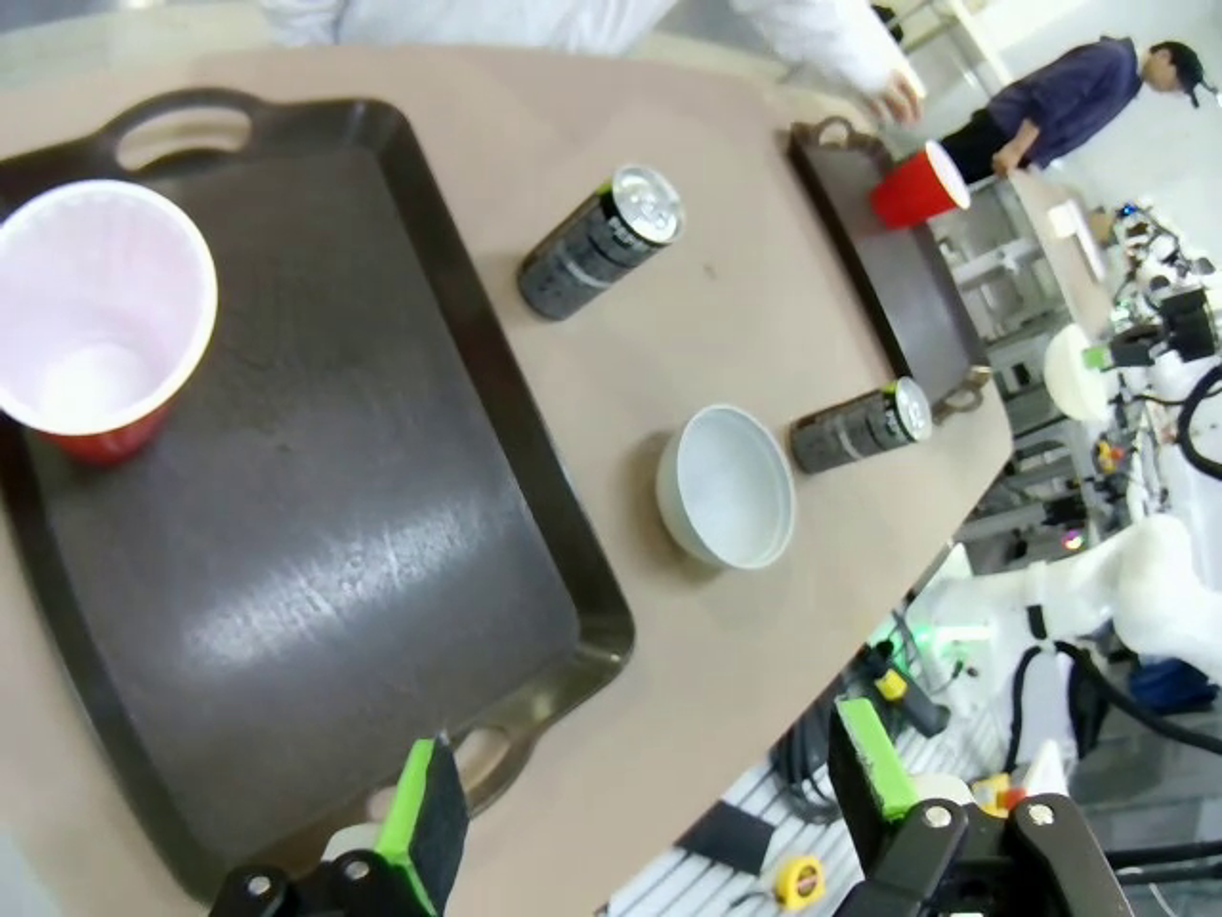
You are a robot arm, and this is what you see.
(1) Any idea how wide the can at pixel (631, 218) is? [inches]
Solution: 1.9 in
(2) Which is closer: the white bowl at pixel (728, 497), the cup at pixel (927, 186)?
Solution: the white bowl
